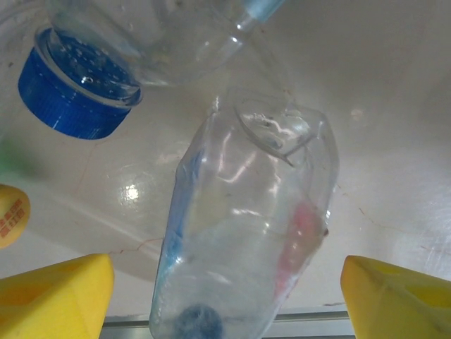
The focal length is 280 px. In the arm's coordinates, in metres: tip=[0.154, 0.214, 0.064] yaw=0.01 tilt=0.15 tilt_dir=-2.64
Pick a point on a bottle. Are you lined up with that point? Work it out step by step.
Bottle: at (256, 176)
Where the gripper would land: (239, 198)
Offset right in the picture ≈ 0.007 m
Offset up in the picture ≈ 0.010 m
Picture right, in the arm's axes = (cos(yaw), sin(yaw)) = (cos(0.01), sin(0.01)) = (1.000, 0.010)
Picture up, in the arm's axes = (-sin(yaw), cos(yaw)) = (-0.010, 1.000)
Move = offset right × picture right + offset up × picture up = 0.007 × (1.000, 0.010) + 0.010 × (-0.010, 1.000) = (0.007, 0.010) m
Goal = tip + move = (0.154, 0.214) + (0.007, 0.010) = (0.161, 0.224) m
Length of the move = √(0.007² + 0.010²) = 0.012 m
Lined up (within 0.02 m)? 0.012 < 0.02, so yes
